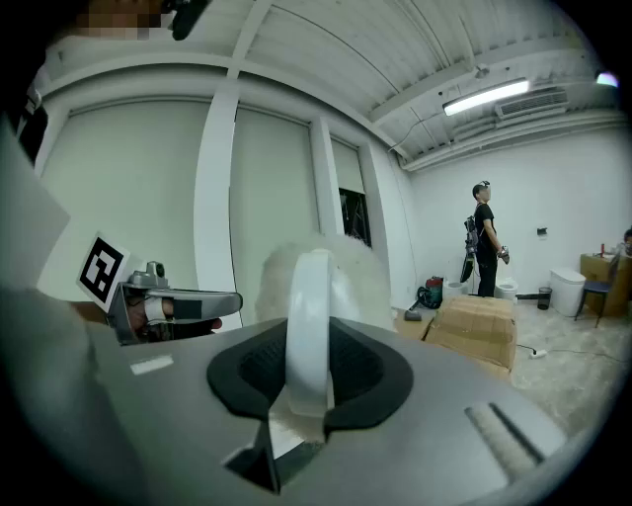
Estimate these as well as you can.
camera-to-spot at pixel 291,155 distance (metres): 1.3
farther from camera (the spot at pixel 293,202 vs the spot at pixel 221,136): spot at pixel 293,202
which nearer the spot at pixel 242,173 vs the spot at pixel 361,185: spot at pixel 242,173
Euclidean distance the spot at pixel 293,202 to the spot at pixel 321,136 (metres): 0.8
